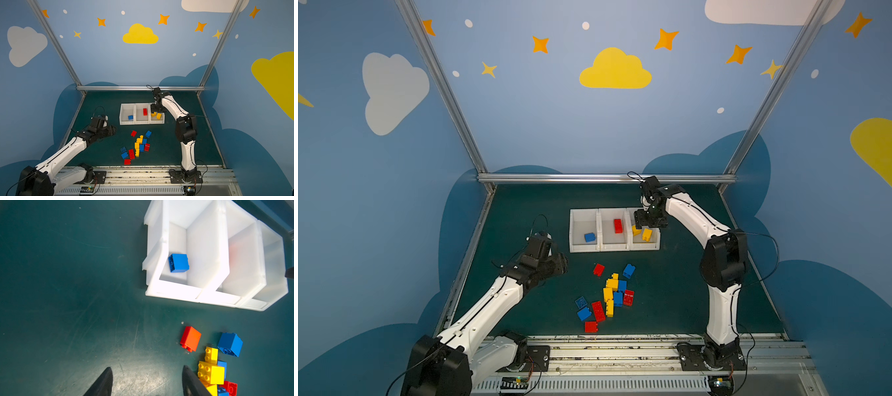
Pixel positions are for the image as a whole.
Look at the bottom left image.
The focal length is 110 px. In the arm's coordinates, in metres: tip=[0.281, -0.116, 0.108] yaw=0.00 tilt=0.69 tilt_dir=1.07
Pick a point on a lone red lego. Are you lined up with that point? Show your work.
Lone red lego: at (190, 338)
Spot straight below the gripper: (123, 344)
Gap right in the picture ≈ 0.131 m
Gap up in the picture ≈ 0.004 m
Picture right, in the arm's axes = (cos(yaw), sin(yaw)) = (cos(0.00), sin(0.00)) = (1.000, 0.000)
Picture up, in the arm's axes = (-sin(yaw), cos(yaw)) = (0.000, 1.000)
Move = gap right × picture right + gap up × picture up = 0.131 × (1.000, 0.000) + 0.004 × (0.000, 1.000) = (0.131, 0.004) m
Target = tip + move = (0.281, -0.116) + (0.131, 0.004) = (0.412, -0.112) m
Length of the move = √(0.131² + 0.004²) = 0.131 m
Lined up (within 0.02 m)? 0.131 ≥ 0.02, so no
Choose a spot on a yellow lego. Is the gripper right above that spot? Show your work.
Yellow lego: at (211, 371)
Spot straight below the gripper: (123, 344)
Gap right in the picture ≈ 0.166 m
Gap up in the picture ≈ -0.055 m
Picture right, in the arm's axes = (cos(yaw), sin(yaw)) = (cos(0.00), sin(0.00)) = (1.000, 0.000)
Picture up, in the arm's axes = (-sin(yaw), cos(yaw)) = (0.000, 1.000)
Move = gap right × picture right + gap up × picture up = 0.166 × (1.000, 0.000) + (-0.055) × (0.000, 1.000) = (0.166, -0.055) m
Target = tip + move = (0.281, -0.116) + (0.166, -0.055) = (0.447, -0.171) m
Length of the move = √(0.166² + (-0.055)²) = 0.175 m
Lined up (within 0.02 m)? 0.175 ≥ 0.02, so no
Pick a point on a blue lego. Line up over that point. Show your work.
Blue lego: at (230, 344)
Spot straight below the gripper: (123, 344)
Gap right in the picture ≈ 0.235 m
Gap up in the picture ≈ -0.013 m
Picture right, in the arm's axes = (cos(yaw), sin(yaw)) = (cos(0.00), sin(0.00)) = (1.000, 0.000)
Picture up, in the arm's axes = (-sin(yaw), cos(yaw)) = (0.000, 1.000)
Move = gap right × picture right + gap up × picture up = 0.235 × (1.000, 0.000) + (-0.013) × (0.000, 1.000) = (0.235, -0.013) m
Target = tip + move = (0.281, -0.116) + (0.235, -0.013) = (0.516, -0.129) m
Length of the move = √(0.235² + (-0.013)²) = 0.235 m
Lined up before the move (within 0.02 m)? 0.235 ≥ 0.02, so no
